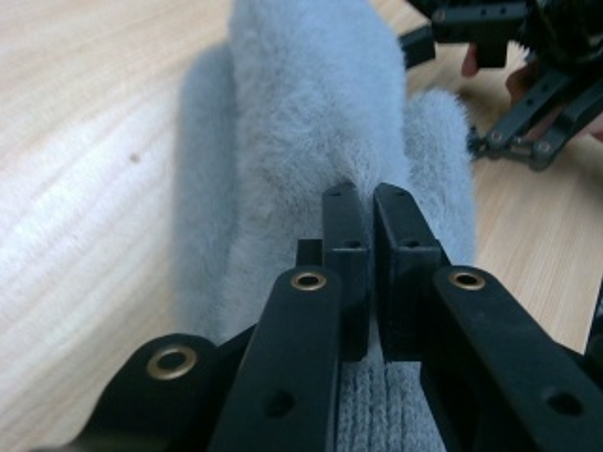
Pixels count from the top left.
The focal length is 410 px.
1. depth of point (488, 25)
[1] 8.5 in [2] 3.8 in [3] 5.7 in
1
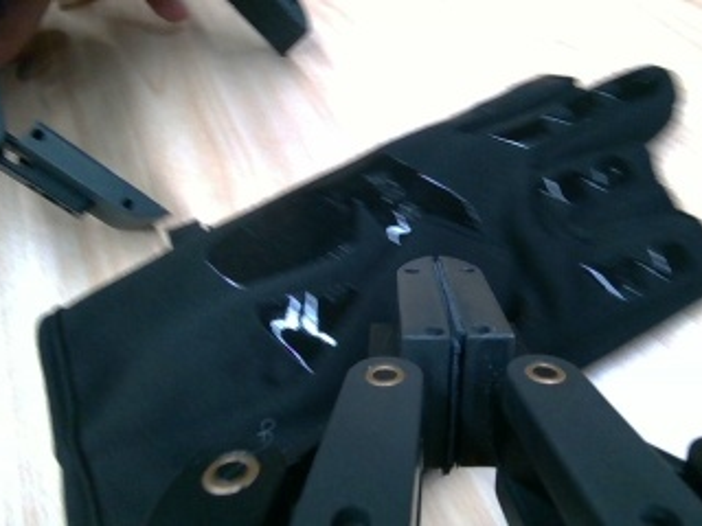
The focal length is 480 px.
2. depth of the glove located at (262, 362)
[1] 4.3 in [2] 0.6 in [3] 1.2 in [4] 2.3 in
1
